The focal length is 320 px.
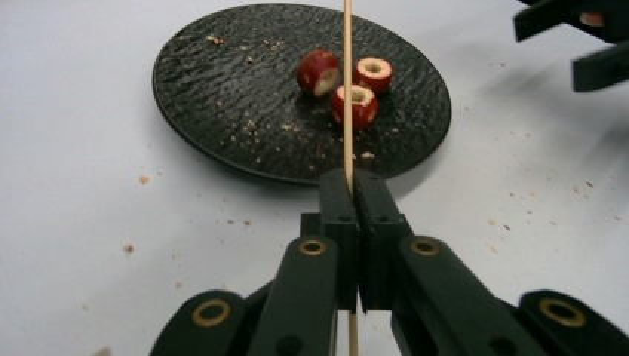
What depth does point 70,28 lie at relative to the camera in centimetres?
26.1

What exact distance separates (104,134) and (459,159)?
9.28 inches

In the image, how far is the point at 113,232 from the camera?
160 mm

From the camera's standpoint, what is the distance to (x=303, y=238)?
0.248 ft

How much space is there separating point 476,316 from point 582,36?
0.50 m

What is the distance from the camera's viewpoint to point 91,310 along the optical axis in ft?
0.45

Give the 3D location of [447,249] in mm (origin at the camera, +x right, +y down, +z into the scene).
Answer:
(29, 15, 69)

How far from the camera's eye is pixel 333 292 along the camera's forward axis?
0.06 meters

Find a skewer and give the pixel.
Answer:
(346,89)

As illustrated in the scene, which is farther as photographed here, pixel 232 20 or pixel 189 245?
pixel 232 20

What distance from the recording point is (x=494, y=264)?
7.03 inches

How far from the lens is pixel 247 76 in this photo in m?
0.24

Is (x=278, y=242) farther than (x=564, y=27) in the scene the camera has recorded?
No

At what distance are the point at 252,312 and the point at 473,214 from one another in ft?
0.58

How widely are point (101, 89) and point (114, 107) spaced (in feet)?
0.07

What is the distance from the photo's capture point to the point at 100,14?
0.28 metres

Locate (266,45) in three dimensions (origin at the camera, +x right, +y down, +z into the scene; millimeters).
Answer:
(-40, -109, 264)

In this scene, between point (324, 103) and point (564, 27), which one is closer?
point (324, 103)
